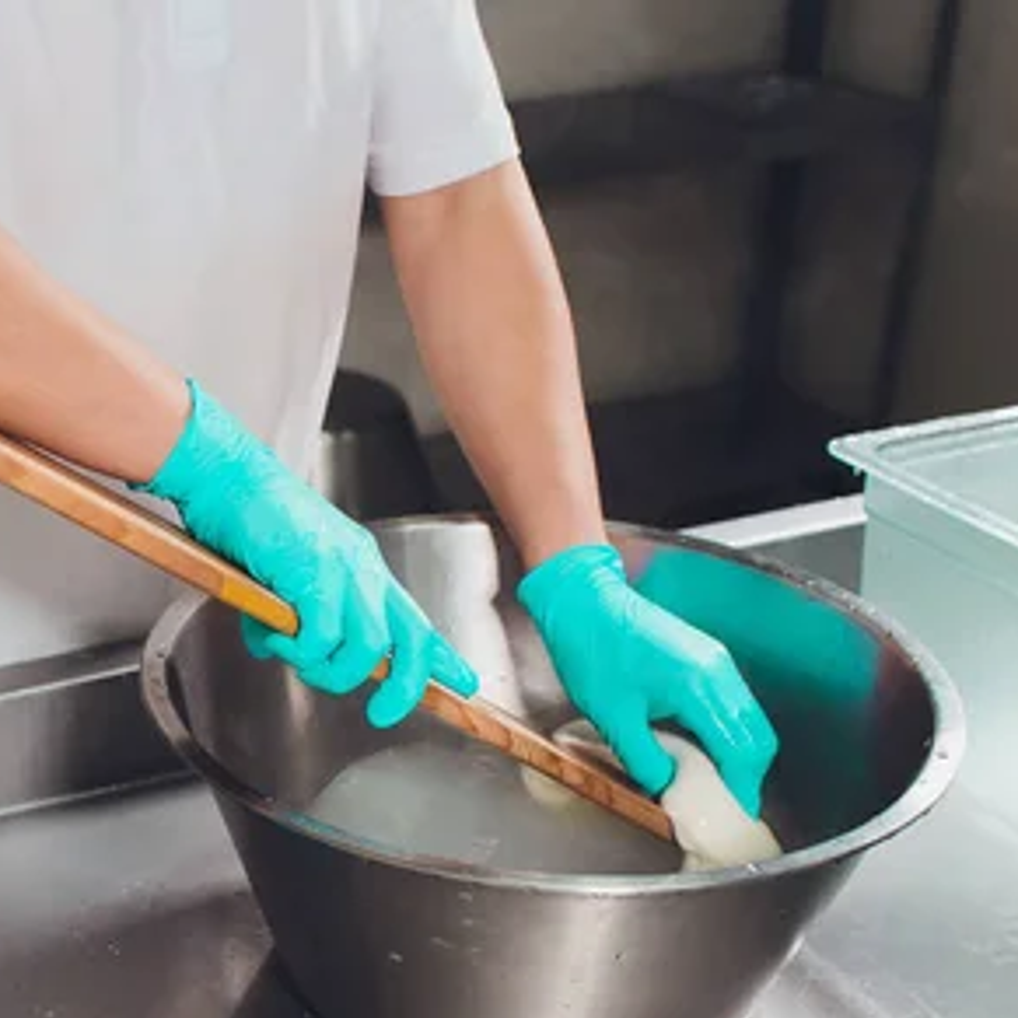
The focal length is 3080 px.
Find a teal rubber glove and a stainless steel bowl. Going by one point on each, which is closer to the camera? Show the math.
Teal rubber glove: at (306, 568), depth ≈ 146.0 cm
Stainless steel bowl: at (529, 925), depth ≈ 131.8 cm
Depths: 131.8 < 146.0
Closer to the camera: stainless steel bowl
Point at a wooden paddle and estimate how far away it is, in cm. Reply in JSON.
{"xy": [124, 522], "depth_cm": 137.9}
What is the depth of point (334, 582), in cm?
145.7
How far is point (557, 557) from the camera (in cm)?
159.4
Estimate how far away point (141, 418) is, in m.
1.48
